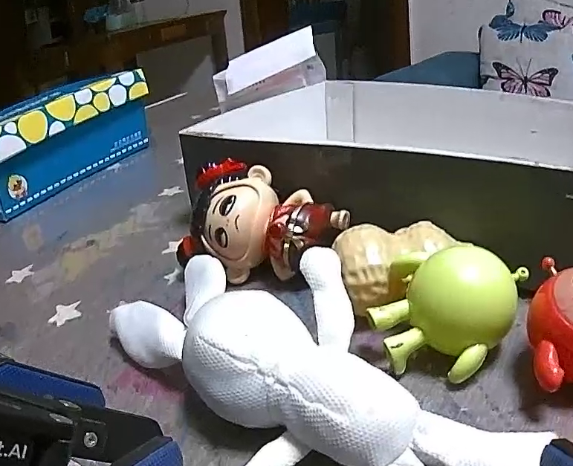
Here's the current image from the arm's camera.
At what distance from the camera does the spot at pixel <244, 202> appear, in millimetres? 315 millimetres.
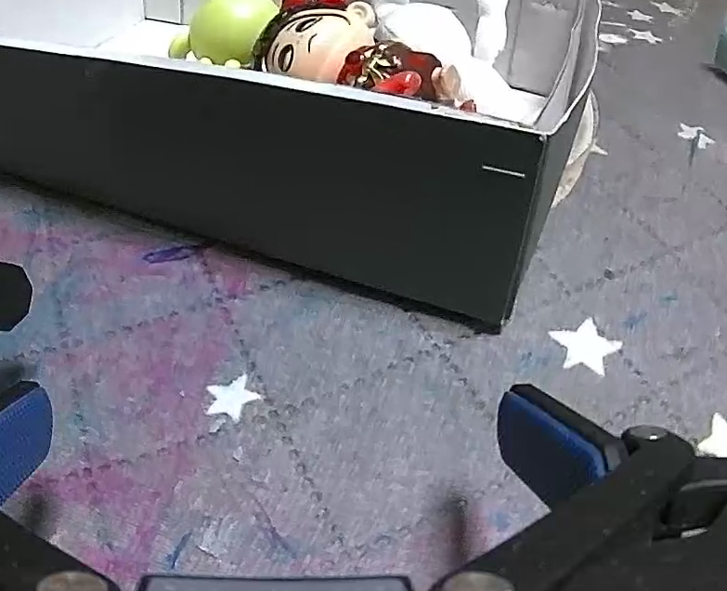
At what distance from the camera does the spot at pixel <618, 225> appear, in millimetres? 280 millimetres.
